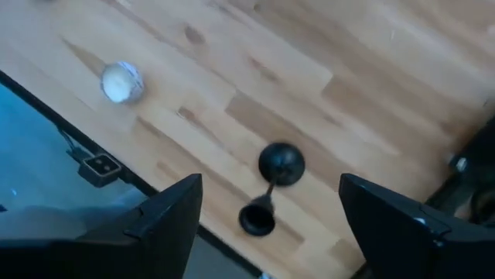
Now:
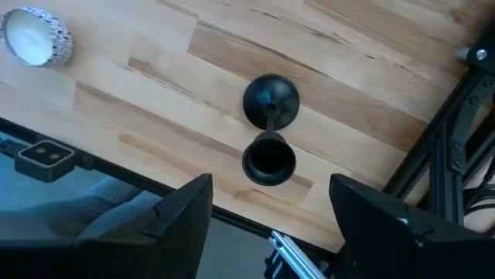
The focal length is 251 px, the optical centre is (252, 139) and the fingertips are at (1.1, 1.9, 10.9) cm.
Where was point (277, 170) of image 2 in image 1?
[262, 226]
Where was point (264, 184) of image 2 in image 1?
[252, 234]
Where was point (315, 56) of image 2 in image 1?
[324, 136]
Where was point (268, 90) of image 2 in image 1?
[280, 155]
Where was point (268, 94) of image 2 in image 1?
[279, 159]
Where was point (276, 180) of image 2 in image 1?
[260, 233]
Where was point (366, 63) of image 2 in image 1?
[364, 149]
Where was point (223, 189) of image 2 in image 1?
[227, 225]
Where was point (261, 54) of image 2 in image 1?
[281, 125]
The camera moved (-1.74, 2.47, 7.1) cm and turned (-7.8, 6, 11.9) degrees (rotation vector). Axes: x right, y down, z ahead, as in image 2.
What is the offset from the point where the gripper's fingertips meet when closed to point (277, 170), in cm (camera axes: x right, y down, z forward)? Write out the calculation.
In image 1: (262, 226)
Lens distortion: small
With the camera's turn undone = (262, 226) rotated by (7.8, -6, -11.9) degrees = (250, 188)
Disparity in x = 250 - 277 = -27 px
Pixels from centre = 250 - 252 = -2 px
Depth = (focal length * move right - pixels from centre * move ahead) / disparity = (251 * (-1.74) - (-2) * 7.1) / (-27) = (-436.74 - (-14.2)) / (-27) = -422.54 / (-27) = 15.6 cm
Right of the camera = (x - centre x) * depth / focal length = (277 - 252) * 15.6 / 251 = 1.6 cm
Down from the camera = (y - centre y) * depth / focal length = (170 - 139) * 15.6 / 251 = 1.9 cm
From the fingertips = (right, down, depth) - fingertips = (1.6, 1.9, 15.6) - (1.1, 1.9, 10.9) = (0.5, 0.0, 4.7) cm
Between the fingers? no
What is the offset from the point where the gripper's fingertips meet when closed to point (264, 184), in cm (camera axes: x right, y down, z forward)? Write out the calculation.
In image 1: (252, 234)
Lens distortion: small
With the camera's turn undone = (252, 234) rotated by (7.8, -6, -11.9) degrees = (242, 198)
Disparity in x = 242 - 264 = -22 px
Pixels from centre = 242 - 252 = -10 px
Depth = (focal length * move right - pixels from centre * move ahead) / disparity = (251 * (-1.74) - (-10) * 7.1) / (-22) = (-436.74 - (-71)) / (-22) = -365.74 / (-22) = 16.6 cm
Right of the camera = (x - centre x) * depth / focal length = (264 - 252) * 16.6 / 251 = 0.8 cm
Down from the camera = (y - centre y) * depth / focal length = (184 - 139) * 16.6 / 251 = 3.0 cm
From the fingertips = (right, down, depth) - fingertips = (0.8, 3.0, 16.6) - (1.1, 1.9, 10.9) = (-0.3, 1.1, 5.7) cm
Between the fingers? no
